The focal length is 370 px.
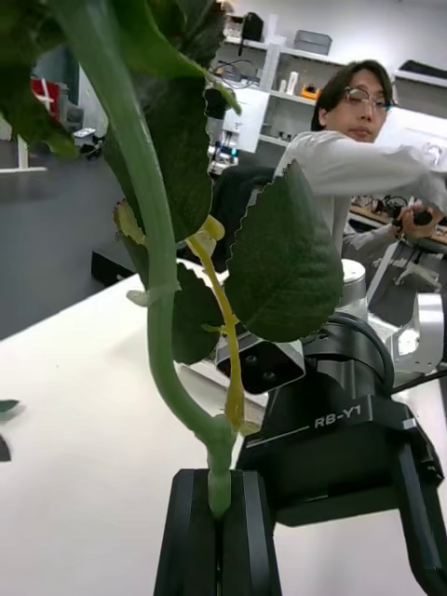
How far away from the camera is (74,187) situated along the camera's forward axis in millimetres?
4003

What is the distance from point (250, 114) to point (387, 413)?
287.0cm

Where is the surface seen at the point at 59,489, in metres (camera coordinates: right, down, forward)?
(-0.183, 0.216, 0.408)

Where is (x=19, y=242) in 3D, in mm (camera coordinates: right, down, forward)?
(-1451, -401, 2602)

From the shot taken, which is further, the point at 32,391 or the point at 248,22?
the point at 248,22

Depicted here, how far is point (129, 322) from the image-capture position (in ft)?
2.363

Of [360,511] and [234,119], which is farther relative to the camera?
[234,119]

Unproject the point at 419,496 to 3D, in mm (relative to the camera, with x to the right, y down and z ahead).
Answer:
(93, 94, 170)

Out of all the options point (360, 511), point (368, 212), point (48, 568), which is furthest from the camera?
point (368, 212)

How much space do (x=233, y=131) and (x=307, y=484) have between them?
9.415ft

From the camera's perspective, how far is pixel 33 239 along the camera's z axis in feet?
8.801

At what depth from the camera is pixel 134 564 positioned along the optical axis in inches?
14.22

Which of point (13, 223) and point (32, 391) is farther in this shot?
point (13, 223)

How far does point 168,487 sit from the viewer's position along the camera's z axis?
1.448ft

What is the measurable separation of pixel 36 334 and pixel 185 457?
13.37 inches

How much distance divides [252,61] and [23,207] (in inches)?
159.53

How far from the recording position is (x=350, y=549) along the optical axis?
1.388 ft

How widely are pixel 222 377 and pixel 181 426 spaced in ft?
0.337

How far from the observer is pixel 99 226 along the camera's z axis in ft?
10.425

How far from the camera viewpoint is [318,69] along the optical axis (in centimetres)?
511.5

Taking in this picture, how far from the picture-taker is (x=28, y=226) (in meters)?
2.852

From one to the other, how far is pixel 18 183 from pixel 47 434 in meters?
3.935

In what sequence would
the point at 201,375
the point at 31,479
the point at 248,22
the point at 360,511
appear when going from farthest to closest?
the point at 248,22, the point at 201,375, the point at 31,479, the point at 360,511
